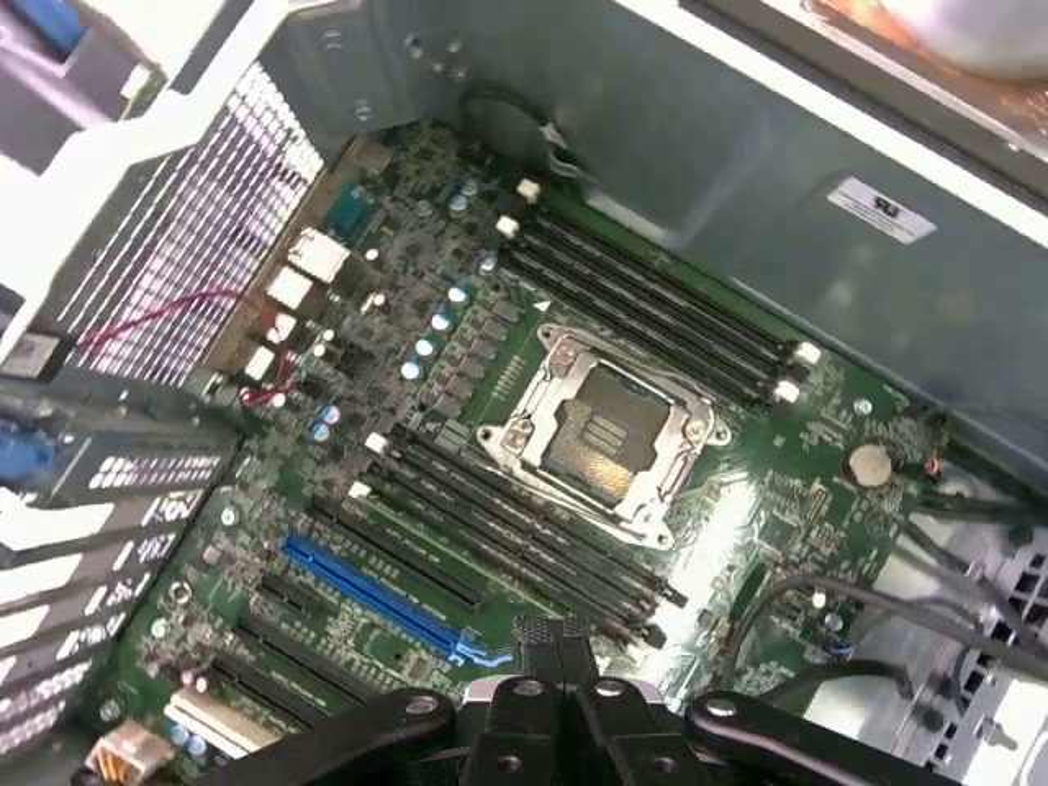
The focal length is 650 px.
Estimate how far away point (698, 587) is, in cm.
29.6
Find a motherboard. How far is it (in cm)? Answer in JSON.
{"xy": [533, 418], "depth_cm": 29.6}
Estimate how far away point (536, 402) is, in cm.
29.9
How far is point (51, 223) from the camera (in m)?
0.154
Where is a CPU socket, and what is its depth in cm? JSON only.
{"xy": [606, 434], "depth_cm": 30.1}
